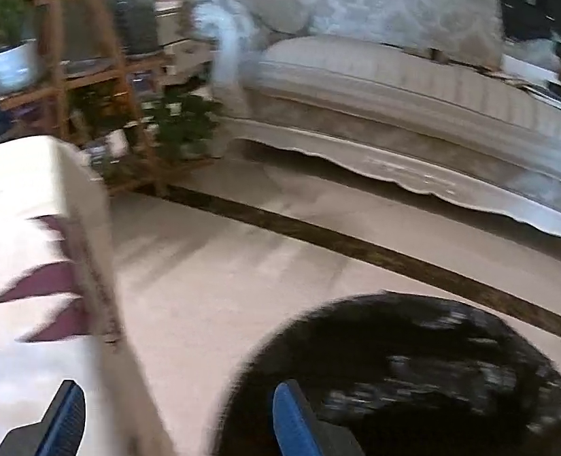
Where in the image do you see the wooden plant stand, and how far from the camera (in meters)?
=> (71, 51), 1.083m
Tell me whether the spot at pixel (64, 413) is closer to the camera than the black bin at pixel (486, 378). Write 1 for yes and 0 for no.
=> 1
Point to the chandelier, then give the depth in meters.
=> I can't find the chandelier in this picture.
Is the spot at pixel (472, 275) or the spot at pixel (98, 213) the nearer one?
=> Closer: the spot at pixel (98, 213)
Next: the spot at pixel (418, 408) or the spot at pixel (313, 228), which is closer to the camera?
=> It looks like the spot at pixel (418, 408) is nearer.
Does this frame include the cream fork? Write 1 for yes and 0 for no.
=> 0
